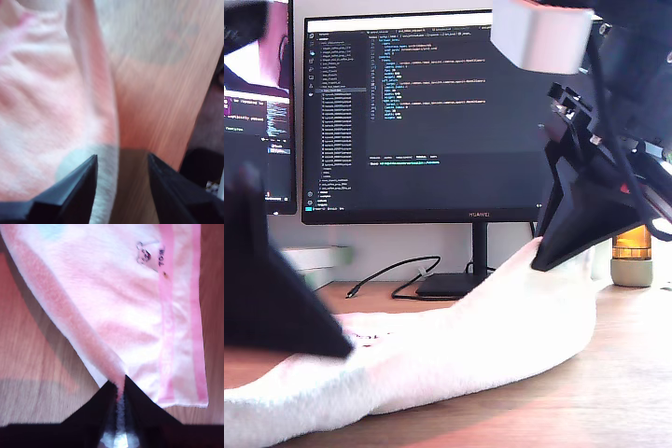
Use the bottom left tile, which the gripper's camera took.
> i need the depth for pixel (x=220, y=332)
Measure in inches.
12.3
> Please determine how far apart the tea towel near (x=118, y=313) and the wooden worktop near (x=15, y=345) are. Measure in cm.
9.6
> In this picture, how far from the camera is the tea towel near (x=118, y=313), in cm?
20.8
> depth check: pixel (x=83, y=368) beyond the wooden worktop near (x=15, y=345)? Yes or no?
Yes.
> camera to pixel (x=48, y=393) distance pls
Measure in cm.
18.8
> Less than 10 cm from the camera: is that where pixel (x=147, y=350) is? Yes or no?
No.
